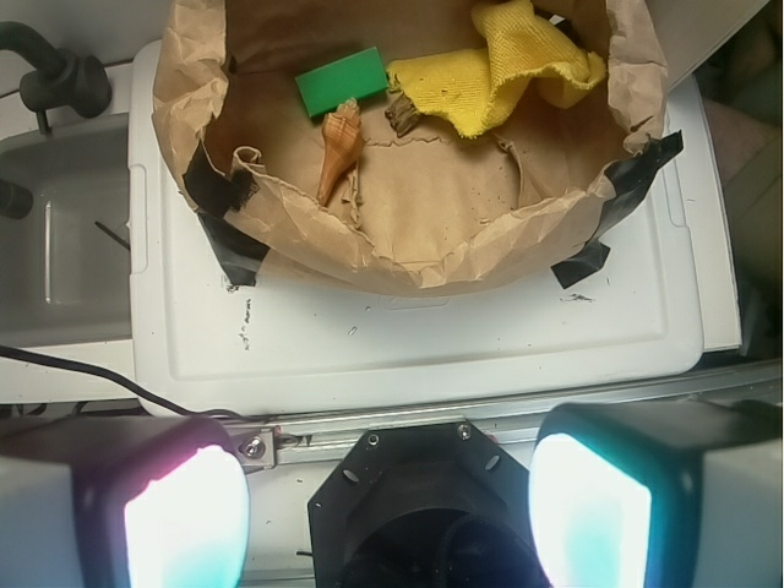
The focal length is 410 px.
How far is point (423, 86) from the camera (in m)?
0.280
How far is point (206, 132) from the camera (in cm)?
17.2
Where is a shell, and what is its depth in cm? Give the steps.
Pixel: (339, 150)
Opposite edges: (325, 152), (362, 154)
Apparent span = √((362 − 325)² + (154 − 152)²) = 37 px
Real span ≈ 2.5 cm
Depth = focal length × real span ÷ apparent span = 410 × 2.5 ÷ 37 = 27.7 cm
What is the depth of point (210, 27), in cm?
18.7
